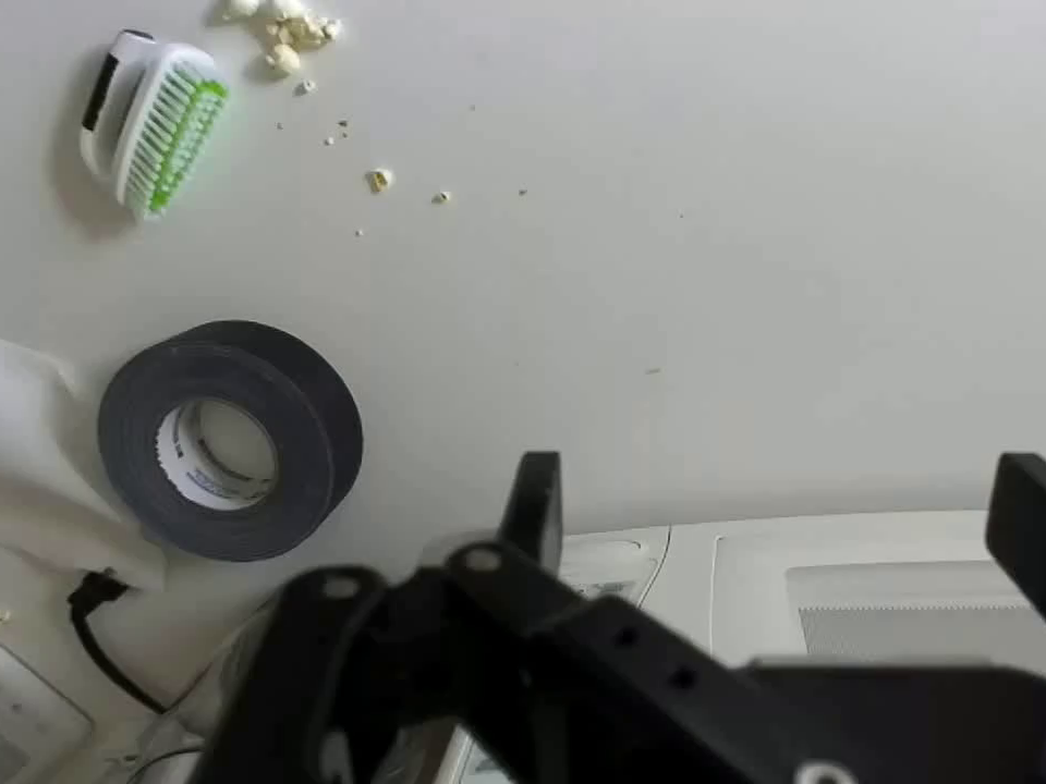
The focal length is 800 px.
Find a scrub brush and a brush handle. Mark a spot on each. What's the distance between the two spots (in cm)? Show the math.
Scrub brush: pixel (157, 101), depth ≈ 44.7 cm
Brush handle: pixel (132, 50), depth ≈ 46.6 cm
Offset across the image ≈ 4.5 cm
Depth offset = 46.6 - 44.7 = 1.9 cm
Straight-line distance = sqrt(offset across the image^2 + depth offset^2) = sqrt(4.5^2 + 1.9^2) = 4.9 cm
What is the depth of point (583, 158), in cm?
47.2
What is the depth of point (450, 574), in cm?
11.2
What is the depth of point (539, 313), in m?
0.51
